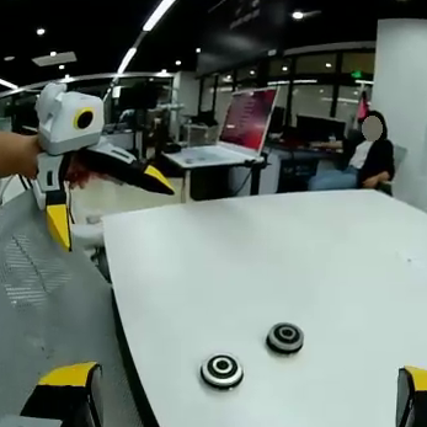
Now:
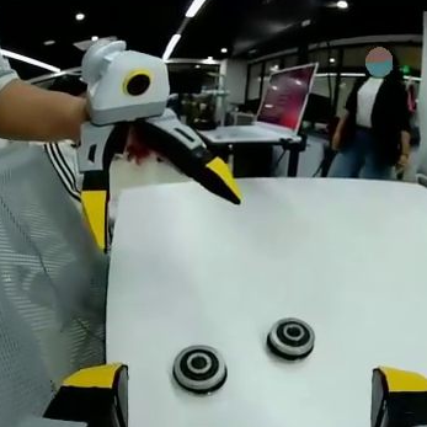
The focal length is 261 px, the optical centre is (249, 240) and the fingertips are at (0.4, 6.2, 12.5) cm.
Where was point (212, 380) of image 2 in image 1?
[234, 378]
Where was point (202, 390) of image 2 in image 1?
[225, 387]
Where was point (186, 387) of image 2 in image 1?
[213, 384]
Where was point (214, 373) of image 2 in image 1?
[235, 372]
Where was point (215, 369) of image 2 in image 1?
[235, 369]
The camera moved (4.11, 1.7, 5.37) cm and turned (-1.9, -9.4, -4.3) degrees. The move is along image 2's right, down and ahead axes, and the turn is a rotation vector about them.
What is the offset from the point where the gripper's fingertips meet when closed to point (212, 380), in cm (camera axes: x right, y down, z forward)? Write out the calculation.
In image 1: (234, 378)
Lens distortion: noticeable, but triangulation still works here
With the camera's turn undone = (234, 378) rotated by (1.9, 9.4, 4.3) degrees = (267, 367)
Disparity in x = 267 - 212 = 55 px
Pixels from centre = 267 - 249 = 18 px
Depth = (focal length · move right - pixels from centre · move ahead) / disparity = (261 · 4.11 - 18 · 5.37) / 55 = (1072.71 - 96.66) / 55 = 976.05 / 55 = 17.7 cm
Right of the camera ≈ -2.8 cm
Down from the camera ≈ 10.7 cm
Offset = (right, down, depth) - fingertips = (-2.8, 10.7, 17.7) - (0.4, 6.2, 12.5) = (-3.2, 4.5, 5.2) cm
Between the fingers? no
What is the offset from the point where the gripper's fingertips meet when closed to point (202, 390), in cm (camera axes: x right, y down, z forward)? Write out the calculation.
In image 1: (225, 387)
Lens distortion: noticeable, but triangulation still works here
With the camera's turn undone = (225, 387) rotated by (1.9, 9.4, 4.3) degrees = (258, 375)
Disparity in x = 258 - 202 = 56 px
Pixels from centre = 258 - 249 = 9 px
Depth = (focal length · move right - pixels from centre · move ahead) / disparity = (261 · 4.11 - 9 · 5.37) / 56 = (1072.71 - 48.33) / 56 = 1024.38 / 56 = 18.3 cm
Right of the camera ≈ -3.8 cm
Down from the camera ≈ 12.1 cm
Offset = (right, down, depth) - fingertips = (-3.8, 12.1, 18.3) - (0.4, 6.2, 12.5) = (-4.2, 5.9, 5.8) cm
Between the fingers? no
